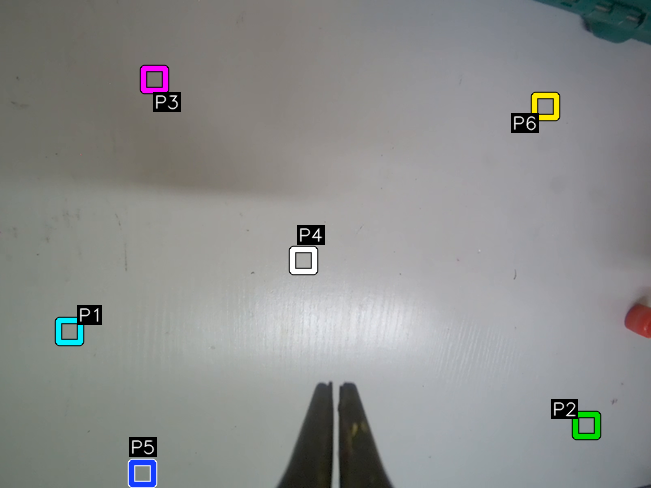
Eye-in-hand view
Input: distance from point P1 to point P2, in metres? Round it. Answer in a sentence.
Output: The actual distance between point P1 and point P2 is close to 0.47 metres.
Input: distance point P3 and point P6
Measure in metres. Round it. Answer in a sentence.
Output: The vector from point P3 to point P6 has a length of 0.24 metres.
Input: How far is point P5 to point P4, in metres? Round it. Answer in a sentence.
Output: The estimated distance from point P4 to point P5 is 0.18 metres.
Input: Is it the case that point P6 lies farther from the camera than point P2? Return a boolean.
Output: false
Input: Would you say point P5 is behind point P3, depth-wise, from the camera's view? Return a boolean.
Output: true
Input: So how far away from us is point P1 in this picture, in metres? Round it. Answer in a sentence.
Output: In this image, the depth of point P1 is roughly 0.16 metres.
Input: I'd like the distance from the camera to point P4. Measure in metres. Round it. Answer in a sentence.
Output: Seen from the camera, point P4 lies at a depth of 0.18 metres.
